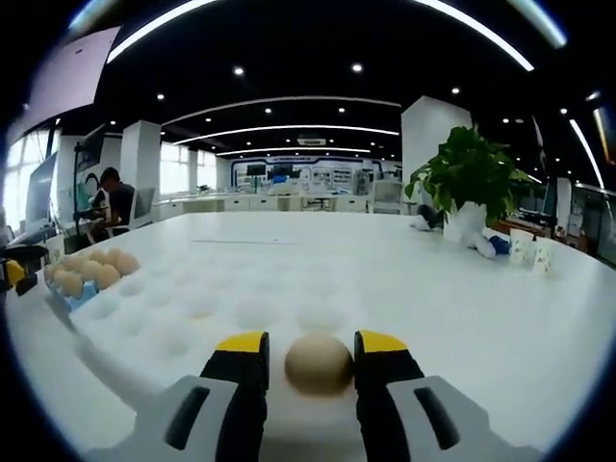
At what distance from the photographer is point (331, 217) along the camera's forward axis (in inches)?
34.47

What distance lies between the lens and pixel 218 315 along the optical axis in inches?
5.92

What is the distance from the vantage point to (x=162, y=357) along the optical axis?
0.089 metres

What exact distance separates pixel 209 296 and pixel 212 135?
5915 millimetres

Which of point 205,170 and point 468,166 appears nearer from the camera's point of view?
point 468,166

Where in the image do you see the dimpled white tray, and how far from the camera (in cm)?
[192, 299], 16.8 cm

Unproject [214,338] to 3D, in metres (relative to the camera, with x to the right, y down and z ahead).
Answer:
(-0.070, 0.072, 0.122)

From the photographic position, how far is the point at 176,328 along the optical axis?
0.123 m

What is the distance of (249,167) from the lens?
524.2 cm

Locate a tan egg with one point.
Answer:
[320, 363]

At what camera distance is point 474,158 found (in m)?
0.352

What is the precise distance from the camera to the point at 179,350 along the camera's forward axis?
10.1 centimetres

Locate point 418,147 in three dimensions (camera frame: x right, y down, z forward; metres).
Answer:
(1.883, -1.604, 2.974)

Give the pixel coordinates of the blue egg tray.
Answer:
(86, 293)

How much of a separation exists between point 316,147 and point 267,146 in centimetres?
139.2

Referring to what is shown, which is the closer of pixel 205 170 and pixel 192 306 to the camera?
pixel 192 306

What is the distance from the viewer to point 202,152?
193.54 inches

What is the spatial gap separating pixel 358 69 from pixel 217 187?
186.37 inches

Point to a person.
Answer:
[113, 197]

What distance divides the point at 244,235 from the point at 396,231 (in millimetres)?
464

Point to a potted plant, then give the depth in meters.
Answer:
[472,173], 0.364 meters

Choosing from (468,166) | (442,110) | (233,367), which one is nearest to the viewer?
(233,367)
